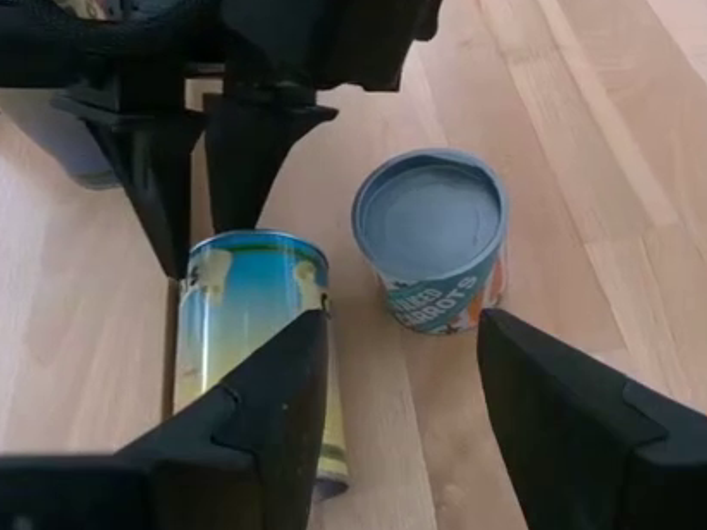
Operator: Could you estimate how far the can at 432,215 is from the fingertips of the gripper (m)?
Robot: Distance is 0.132m.
